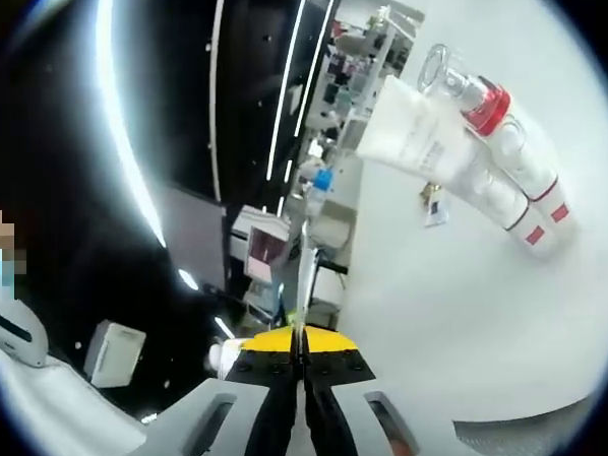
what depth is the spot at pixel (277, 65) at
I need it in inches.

132.0 inches

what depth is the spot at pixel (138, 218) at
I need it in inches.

79.0 inches

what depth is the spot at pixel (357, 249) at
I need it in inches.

29.1 inches

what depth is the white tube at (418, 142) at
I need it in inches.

4.6 inches

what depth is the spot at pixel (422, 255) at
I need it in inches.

12.7 inches

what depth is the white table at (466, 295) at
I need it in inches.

7.4 inches

